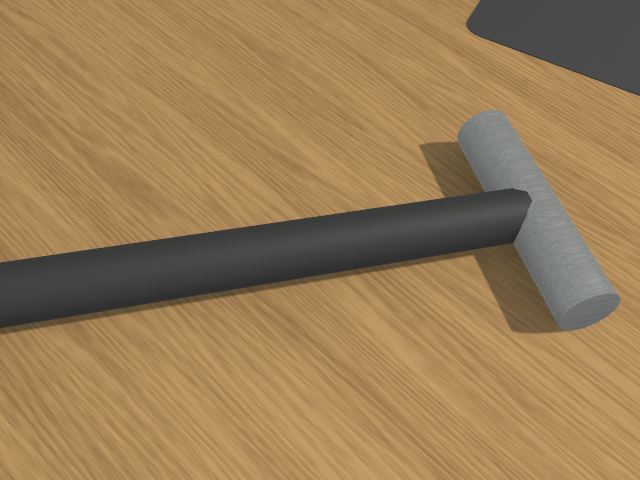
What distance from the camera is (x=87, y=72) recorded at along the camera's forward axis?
1.229ft

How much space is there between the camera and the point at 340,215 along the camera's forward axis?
298 mm

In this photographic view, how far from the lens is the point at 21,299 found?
261 millimetres

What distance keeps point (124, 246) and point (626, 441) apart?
0.21 meters

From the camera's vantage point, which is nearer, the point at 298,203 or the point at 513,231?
the point at 513,231

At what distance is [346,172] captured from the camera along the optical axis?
1.142ft

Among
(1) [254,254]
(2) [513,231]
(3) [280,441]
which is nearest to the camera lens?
(3) [280,441]

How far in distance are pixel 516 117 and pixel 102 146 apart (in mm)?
216

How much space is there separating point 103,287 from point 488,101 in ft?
0.77

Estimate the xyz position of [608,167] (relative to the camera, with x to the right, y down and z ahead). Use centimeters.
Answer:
(14.9, -3.7, 36.9)

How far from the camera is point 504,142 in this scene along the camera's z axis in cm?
33.4

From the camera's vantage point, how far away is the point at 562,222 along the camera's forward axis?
305 millimetres

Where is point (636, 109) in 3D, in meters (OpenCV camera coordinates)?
(0.178, -0.073, 0.402)

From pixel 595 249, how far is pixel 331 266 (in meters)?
0.13

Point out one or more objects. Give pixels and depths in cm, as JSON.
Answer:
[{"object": "hammer", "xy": [337, 246], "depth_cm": 29.0}]

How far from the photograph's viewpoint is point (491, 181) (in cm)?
33.0

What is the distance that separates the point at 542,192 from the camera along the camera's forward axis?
315 mm

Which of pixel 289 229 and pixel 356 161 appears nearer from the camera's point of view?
pixel 289 229
